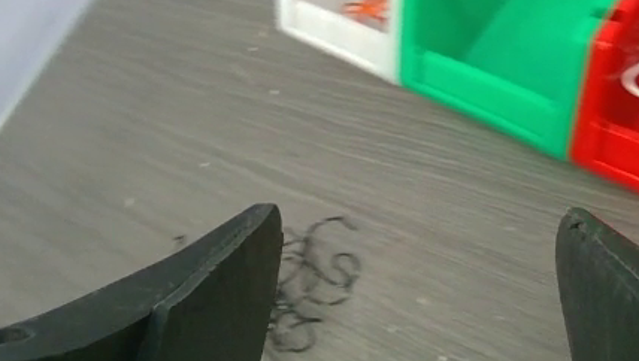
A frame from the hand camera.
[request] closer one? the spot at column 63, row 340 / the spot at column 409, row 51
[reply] the spot at column 63, row 340
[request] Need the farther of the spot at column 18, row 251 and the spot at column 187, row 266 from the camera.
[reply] the spot at column 18, row 251
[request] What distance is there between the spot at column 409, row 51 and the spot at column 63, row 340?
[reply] 0.321 m
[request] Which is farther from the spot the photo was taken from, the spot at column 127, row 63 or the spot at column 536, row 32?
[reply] the spot at column 127, row 63
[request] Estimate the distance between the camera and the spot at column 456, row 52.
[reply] 0.397 m
